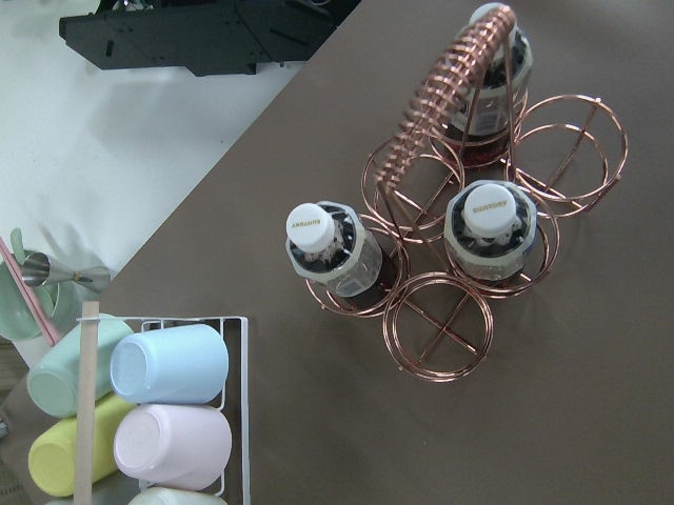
From the camera's viewpoint, the farther of the spot at pixel (101, 199) and the cup rack at (245, 410) is the spot at pixel (101, 199).
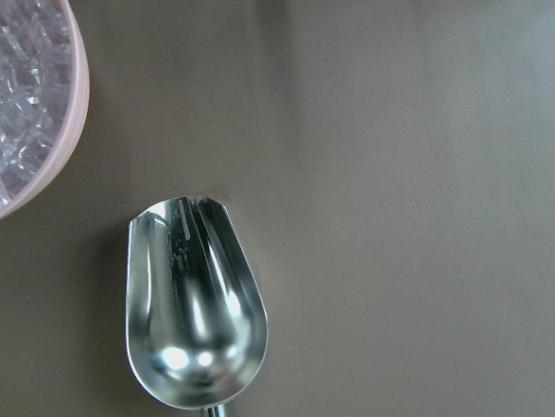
From the camera's viewpoint, the farther of the spot at pixel (52, 108) and the steel scoop at (194, 304) is the steel scoop at (194, 304).
